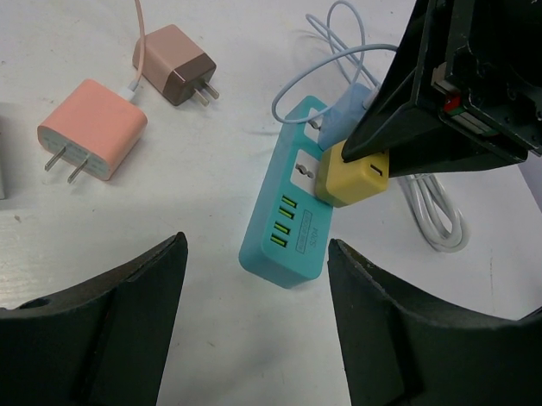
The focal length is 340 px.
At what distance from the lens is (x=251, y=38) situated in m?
0.33

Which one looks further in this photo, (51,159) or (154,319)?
(51,159)

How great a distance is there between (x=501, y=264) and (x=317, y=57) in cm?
33.8

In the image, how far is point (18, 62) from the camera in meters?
0.20

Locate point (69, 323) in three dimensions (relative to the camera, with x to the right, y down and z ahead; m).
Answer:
(-0.038, 0.023, 0.063)

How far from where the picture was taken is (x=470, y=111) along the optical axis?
14.3 cm

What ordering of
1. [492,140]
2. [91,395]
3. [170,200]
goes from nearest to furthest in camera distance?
[91,395], [492,140], [170,200]

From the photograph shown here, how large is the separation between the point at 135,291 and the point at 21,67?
0.621 ft

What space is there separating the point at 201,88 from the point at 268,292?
0.16 metres

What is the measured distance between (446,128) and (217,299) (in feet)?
0.55

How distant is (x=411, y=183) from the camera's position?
34.9 centimetres

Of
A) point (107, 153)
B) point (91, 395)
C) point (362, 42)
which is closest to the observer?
point (91, 395)

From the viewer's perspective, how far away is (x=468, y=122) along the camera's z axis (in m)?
0.15

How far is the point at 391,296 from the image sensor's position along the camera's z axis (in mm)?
85

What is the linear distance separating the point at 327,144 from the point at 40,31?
211 mm

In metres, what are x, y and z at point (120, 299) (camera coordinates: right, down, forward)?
(-0.038, 0.024, 0.084)

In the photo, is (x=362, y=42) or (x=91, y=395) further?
(x=362, y=42)

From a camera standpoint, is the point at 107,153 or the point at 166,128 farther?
the point at 166,128

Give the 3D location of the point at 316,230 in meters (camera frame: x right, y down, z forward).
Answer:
(0.031, 0.019, 0.235)

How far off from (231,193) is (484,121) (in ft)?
0.53

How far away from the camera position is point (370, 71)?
427 millimetres

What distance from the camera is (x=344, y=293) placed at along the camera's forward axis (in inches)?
4.58

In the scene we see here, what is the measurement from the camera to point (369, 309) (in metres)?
0.09
